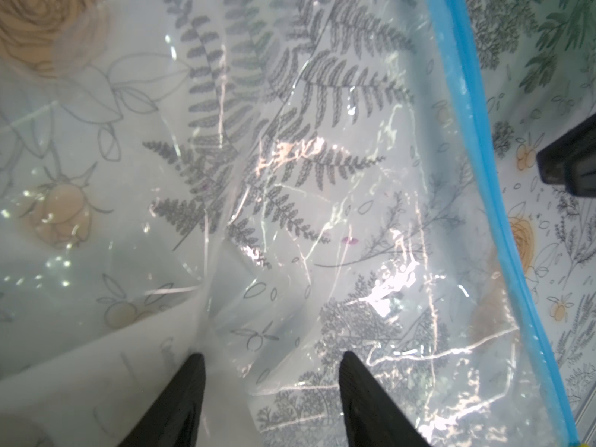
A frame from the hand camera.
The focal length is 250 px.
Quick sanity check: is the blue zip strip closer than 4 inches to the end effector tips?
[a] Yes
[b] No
b

